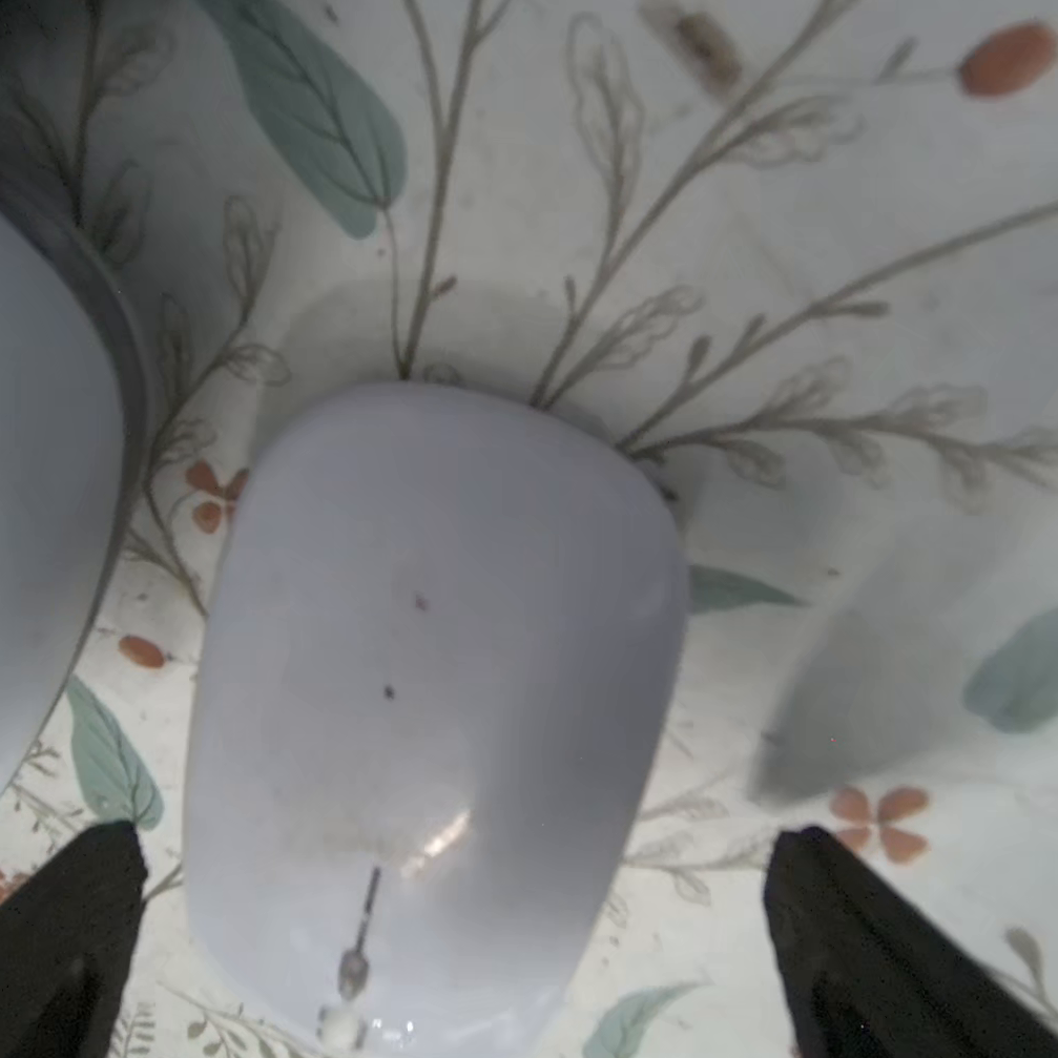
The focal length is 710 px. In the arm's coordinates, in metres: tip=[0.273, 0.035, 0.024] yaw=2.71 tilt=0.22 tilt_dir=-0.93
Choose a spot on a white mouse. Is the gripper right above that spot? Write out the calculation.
White mouse: pixel (432, 716)
Going straight down, the gripper lands at: (464, 864)
Gap right in the image: about -0.003 m
Gap up in the image: about 0.025 m
Image right, in the arm's axes = (cos(yaw), sin(yaw)) = (cos(2.71), sin(2.71)) = (-0.908, 0.418)
Image up, in the arm's axes = (-sin(yaw), cos(yaw)) = (-0.418, -0.908)
Move = gap right * image right + gap up * image up = -0.003 * (-0.908, 0.418) + 0.025 * (-0.418, -0.908) = (-0.008, -0.024) m
New position = tip + move = (0.273, 0.035) + (-0.008, -0.024) = (0.265, 0.011) m
Distance to move = sqrt((-0.008)^2 + (-0.024)^2) = 0.025 m
Lined up (within 0.02 m)? 0.025 >= 0.02, so no
